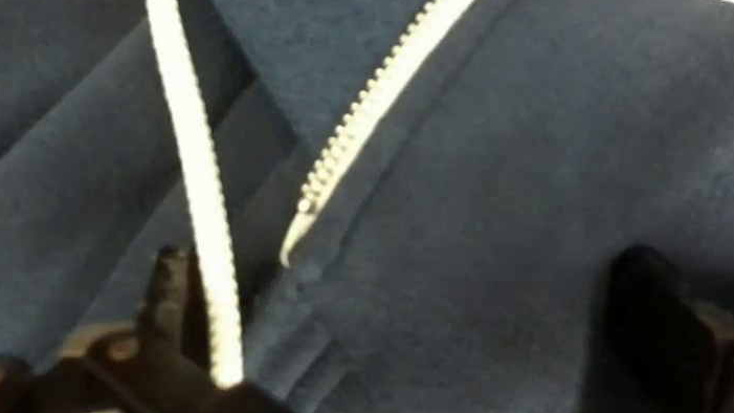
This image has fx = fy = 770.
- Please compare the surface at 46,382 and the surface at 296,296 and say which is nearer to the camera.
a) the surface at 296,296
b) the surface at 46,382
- b)
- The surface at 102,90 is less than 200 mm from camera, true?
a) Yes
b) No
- a)
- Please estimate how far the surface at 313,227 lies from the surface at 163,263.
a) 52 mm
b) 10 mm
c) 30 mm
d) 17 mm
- c)
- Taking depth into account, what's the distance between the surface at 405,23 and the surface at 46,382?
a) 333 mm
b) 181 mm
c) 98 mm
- c)
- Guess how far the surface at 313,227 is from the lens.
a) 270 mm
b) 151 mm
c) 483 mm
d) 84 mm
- b)
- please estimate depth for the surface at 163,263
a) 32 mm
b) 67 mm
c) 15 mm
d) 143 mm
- d)
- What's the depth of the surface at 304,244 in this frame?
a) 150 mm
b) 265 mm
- a)
